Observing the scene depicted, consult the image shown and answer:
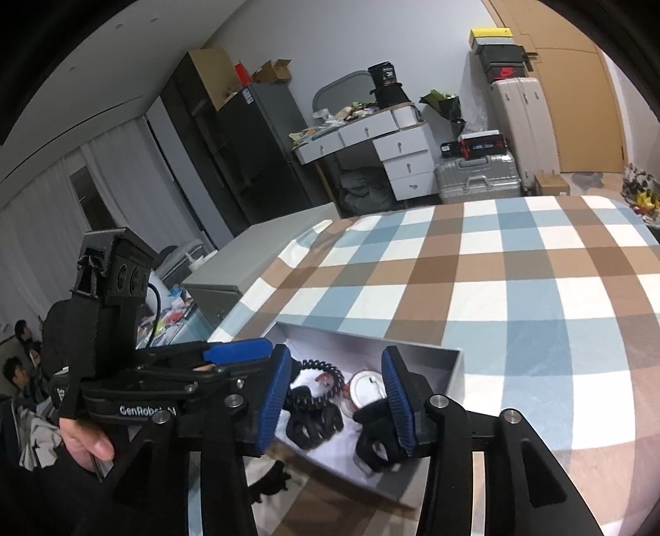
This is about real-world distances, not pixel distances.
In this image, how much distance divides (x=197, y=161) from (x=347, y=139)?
1808mm

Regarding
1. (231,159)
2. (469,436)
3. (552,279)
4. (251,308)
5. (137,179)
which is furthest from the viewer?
(137,179)

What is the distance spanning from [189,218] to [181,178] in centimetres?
55.5

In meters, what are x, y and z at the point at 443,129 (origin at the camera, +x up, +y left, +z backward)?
(1.129, -0.770, -1.464)

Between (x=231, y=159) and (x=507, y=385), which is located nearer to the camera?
(x=507, y=385)

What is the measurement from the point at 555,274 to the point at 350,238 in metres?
0.384

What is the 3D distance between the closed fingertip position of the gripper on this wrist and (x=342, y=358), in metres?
0.092

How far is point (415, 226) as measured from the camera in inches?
17.44

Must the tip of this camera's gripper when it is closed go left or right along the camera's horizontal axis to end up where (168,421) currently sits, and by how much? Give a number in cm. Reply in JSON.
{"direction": "left", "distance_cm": 5.4}

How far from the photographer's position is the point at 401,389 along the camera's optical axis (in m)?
0.083

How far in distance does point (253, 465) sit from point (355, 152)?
2179mm

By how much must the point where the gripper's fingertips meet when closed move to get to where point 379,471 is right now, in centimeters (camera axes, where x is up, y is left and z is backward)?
(-9.5, -2.9, -1.5)

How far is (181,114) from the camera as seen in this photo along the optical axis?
6.160 feet

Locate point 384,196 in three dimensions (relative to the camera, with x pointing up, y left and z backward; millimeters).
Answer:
(658, -351, -1766)

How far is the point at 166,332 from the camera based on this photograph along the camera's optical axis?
2.541ft

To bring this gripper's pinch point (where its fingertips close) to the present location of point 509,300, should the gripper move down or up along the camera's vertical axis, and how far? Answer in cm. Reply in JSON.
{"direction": "up", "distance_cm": 2.1}

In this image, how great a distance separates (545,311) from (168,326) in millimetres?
1070

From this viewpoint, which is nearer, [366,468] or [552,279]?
[366,468]

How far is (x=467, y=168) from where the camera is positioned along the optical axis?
108.2 cm

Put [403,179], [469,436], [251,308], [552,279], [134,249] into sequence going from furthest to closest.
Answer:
[403,179], [251,308], [552,279], [134,249], [469,436]

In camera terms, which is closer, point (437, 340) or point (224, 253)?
point (437, 340)

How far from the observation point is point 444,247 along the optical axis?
0.348m

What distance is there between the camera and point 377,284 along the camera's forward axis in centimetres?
34.4

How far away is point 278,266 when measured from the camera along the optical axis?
0.494m

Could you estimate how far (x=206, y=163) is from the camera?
221.7cm

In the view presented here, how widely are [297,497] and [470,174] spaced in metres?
1.402

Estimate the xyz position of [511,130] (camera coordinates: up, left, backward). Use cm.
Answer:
(85.3, -95.8, -94.8)
